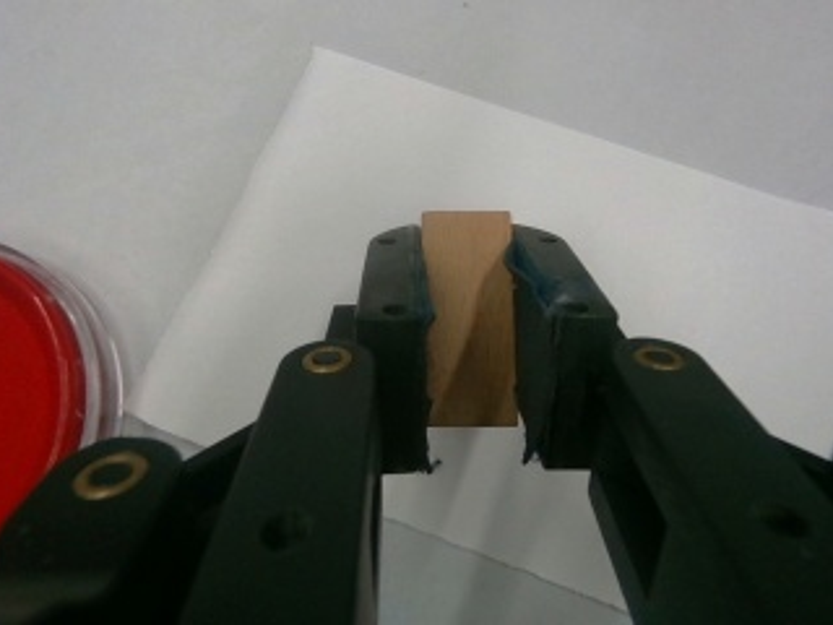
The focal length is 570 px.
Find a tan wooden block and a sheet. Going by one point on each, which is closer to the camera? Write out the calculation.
Tan wooden block: at (469, 313), depth ≈ 10.1 cm
Sheet: at (688, 300), depth ≈ 12.7 cm
Comparison: 10.1 < 12.7
Closer: tan wooden block
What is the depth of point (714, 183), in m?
0.13
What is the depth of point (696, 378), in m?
0.07
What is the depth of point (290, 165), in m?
0.14
